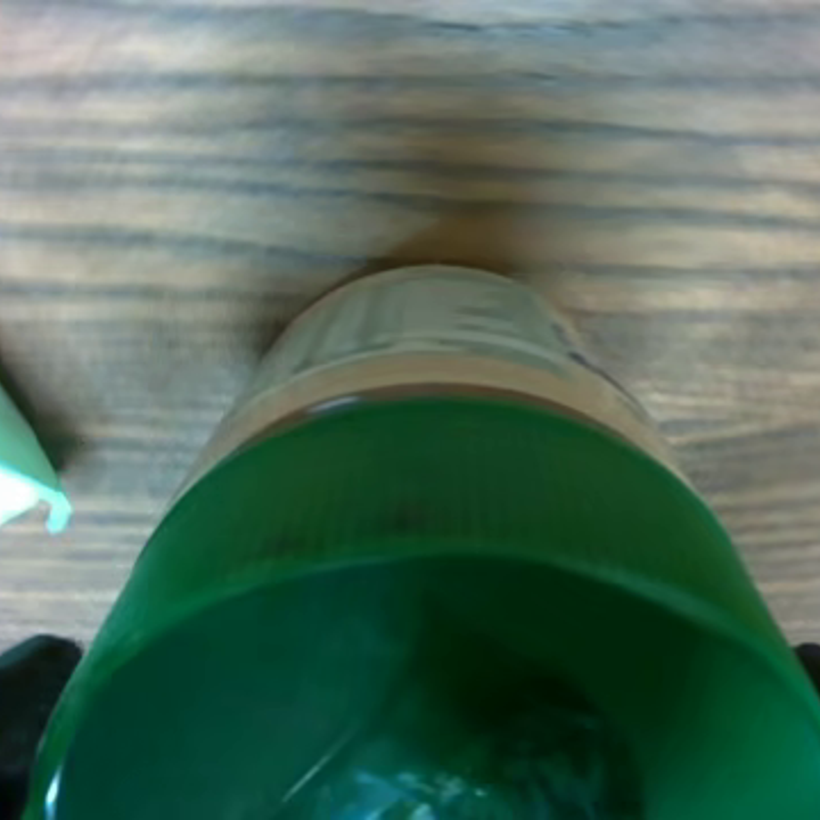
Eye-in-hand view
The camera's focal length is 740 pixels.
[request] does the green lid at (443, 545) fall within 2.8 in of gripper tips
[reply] yes
